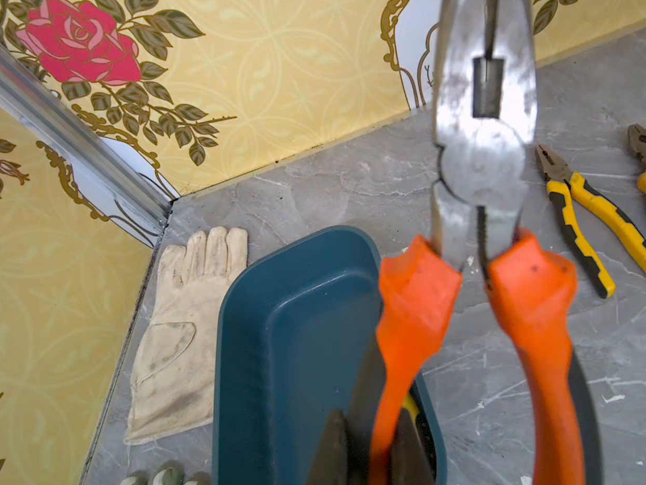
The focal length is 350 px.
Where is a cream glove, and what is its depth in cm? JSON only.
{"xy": [198, 270], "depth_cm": 46.8}
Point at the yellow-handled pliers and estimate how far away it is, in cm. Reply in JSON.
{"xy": [567, 183], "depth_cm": 35.0}
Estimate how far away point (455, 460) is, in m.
0.26
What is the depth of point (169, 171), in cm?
59.3
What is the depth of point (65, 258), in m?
0.47
